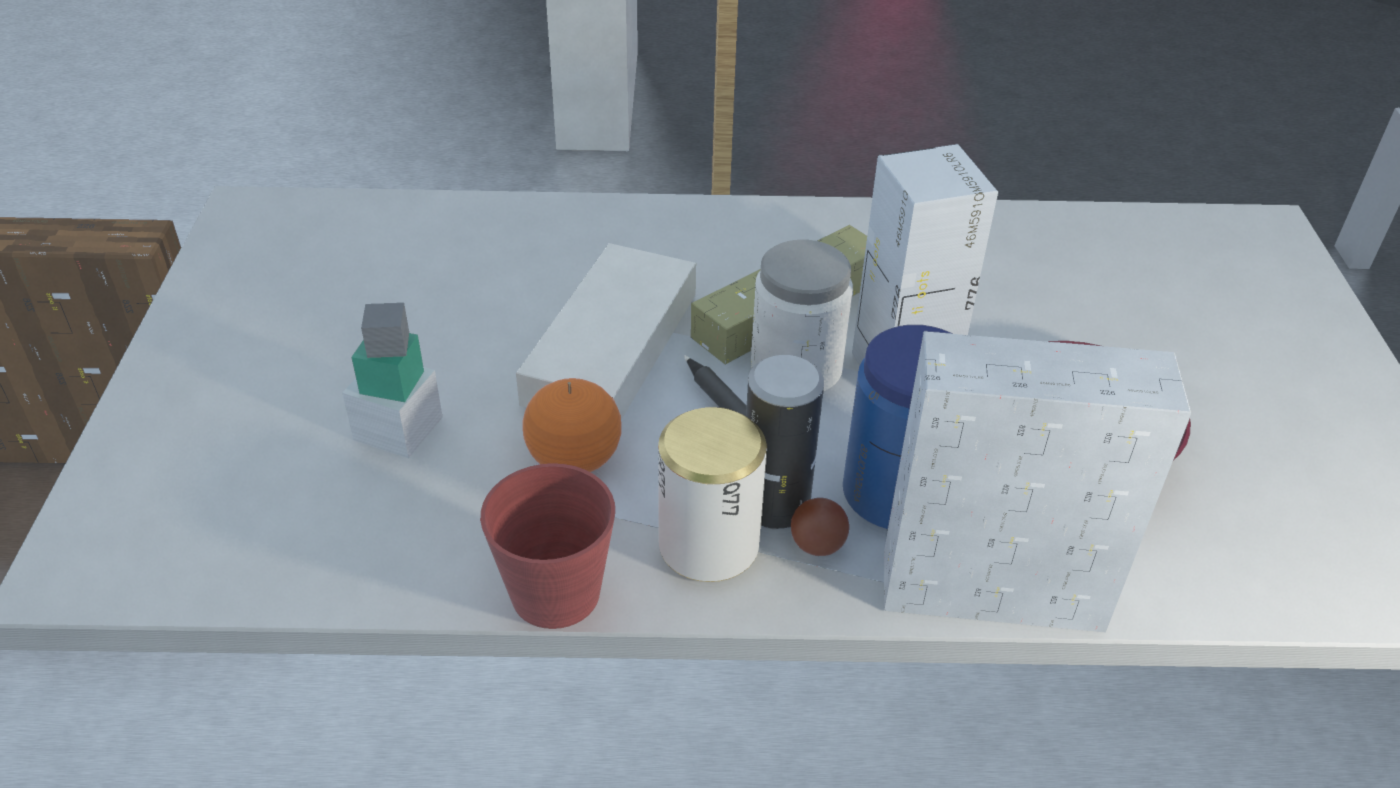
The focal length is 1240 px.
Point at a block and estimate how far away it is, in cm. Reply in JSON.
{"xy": [389, 372], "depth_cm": 93.7}
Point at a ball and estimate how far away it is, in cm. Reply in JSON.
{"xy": [820, 526], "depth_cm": 88.6}
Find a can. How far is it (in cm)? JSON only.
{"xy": [710, 493], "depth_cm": 82.8}
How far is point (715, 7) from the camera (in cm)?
349.4
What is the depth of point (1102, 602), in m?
0.846
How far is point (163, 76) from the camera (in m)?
3.140
